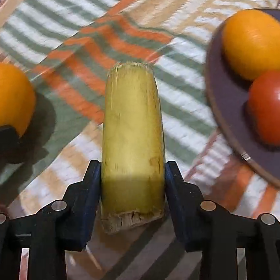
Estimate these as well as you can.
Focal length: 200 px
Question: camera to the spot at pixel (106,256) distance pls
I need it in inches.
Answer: 4.5 inches or so.

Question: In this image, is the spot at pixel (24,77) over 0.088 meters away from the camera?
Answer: Yes.

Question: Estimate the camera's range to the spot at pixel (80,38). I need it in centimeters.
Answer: The depth is 18.7 centimeters.

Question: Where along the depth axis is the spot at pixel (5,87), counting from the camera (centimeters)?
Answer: 10.4 centimeters.

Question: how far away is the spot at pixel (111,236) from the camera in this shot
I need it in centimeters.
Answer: It's 11.9 centimeters away.

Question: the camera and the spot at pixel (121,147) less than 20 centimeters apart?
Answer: Yes.

